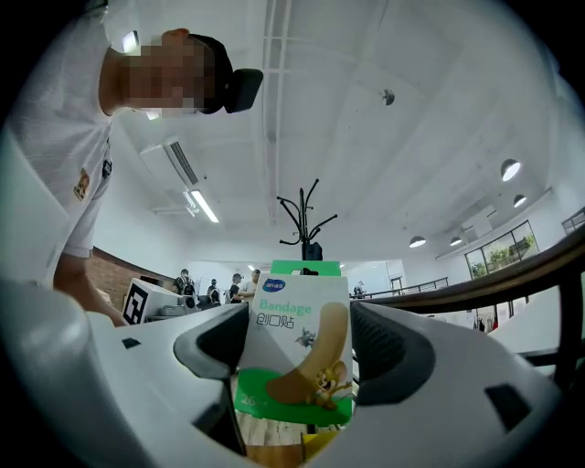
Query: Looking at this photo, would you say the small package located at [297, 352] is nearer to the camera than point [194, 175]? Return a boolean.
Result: True
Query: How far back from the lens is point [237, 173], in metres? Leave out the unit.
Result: 2.894
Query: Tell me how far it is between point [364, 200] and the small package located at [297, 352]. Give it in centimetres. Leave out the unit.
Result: 466.4
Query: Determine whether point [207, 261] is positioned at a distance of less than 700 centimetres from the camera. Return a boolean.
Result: True
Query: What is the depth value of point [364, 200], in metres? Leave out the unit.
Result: 4.021
